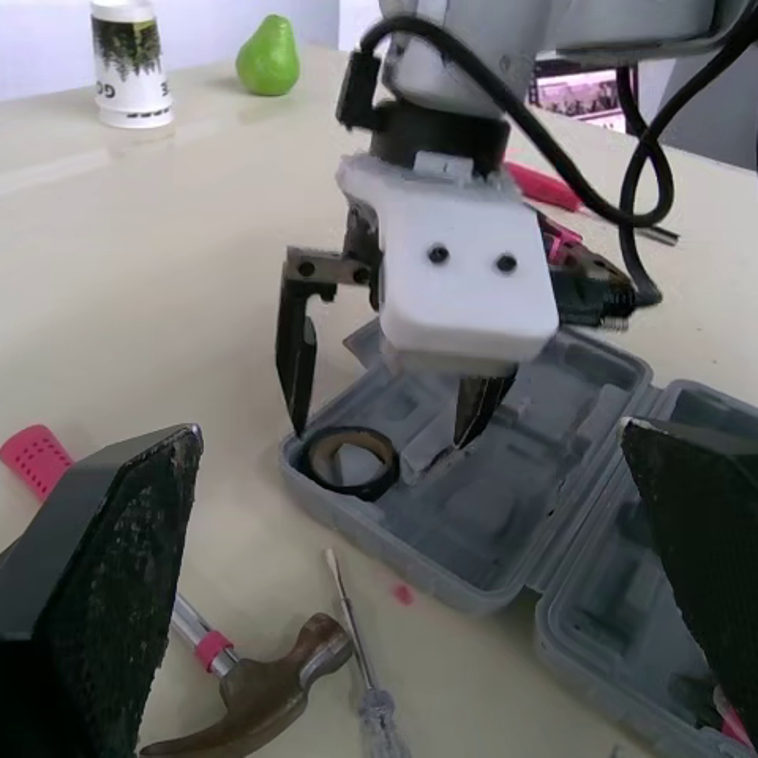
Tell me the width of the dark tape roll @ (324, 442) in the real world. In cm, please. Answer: 4.5 centimetres or so.
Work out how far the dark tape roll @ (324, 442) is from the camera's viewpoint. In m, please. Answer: Its depth is about 0.294 metres.
